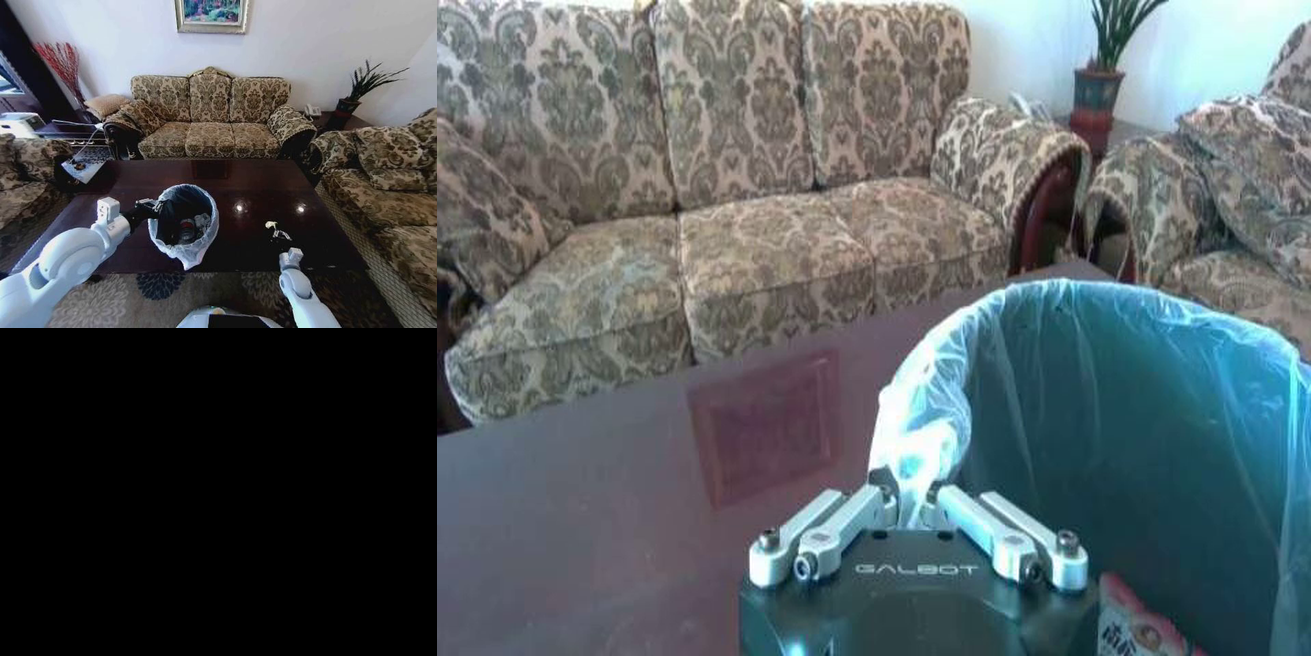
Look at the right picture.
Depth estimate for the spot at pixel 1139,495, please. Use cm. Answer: 32.5 cm.
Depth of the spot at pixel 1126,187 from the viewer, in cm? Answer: 145.2 cm.
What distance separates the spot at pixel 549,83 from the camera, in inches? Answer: 56.0 in.
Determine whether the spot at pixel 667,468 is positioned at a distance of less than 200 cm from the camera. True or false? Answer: True.
